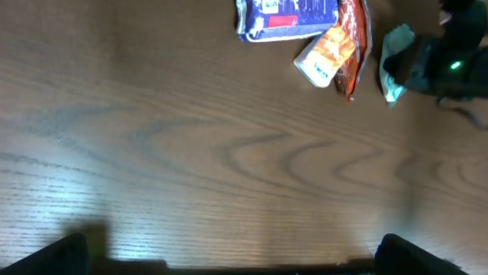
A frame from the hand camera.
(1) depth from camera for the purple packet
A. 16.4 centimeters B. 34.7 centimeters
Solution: B
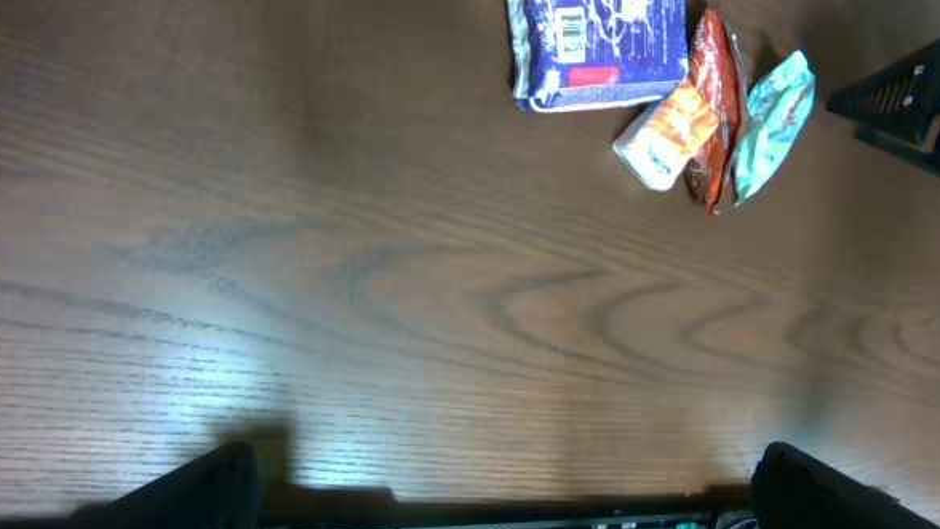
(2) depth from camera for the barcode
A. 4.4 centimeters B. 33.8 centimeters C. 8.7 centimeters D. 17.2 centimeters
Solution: B
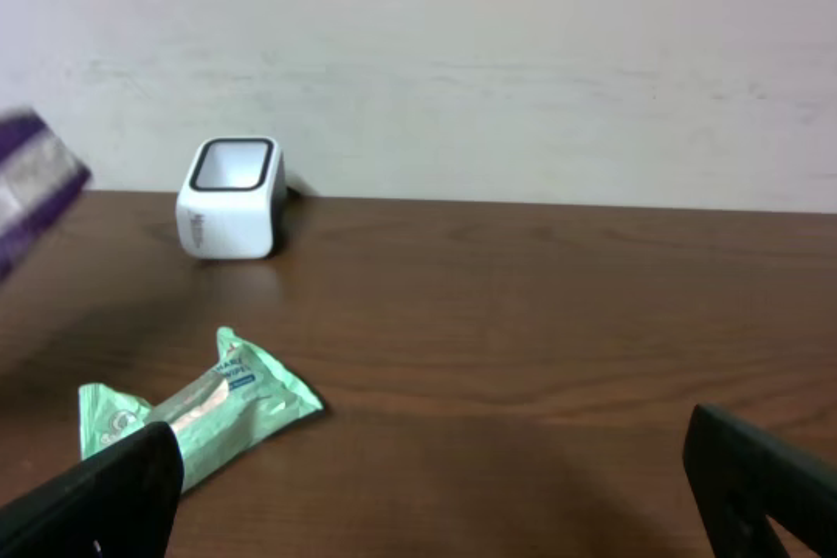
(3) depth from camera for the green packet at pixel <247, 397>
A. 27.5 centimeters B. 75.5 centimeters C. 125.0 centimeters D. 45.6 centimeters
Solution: A
